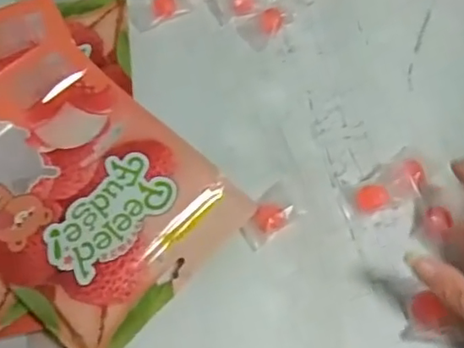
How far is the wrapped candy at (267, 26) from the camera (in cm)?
51.1
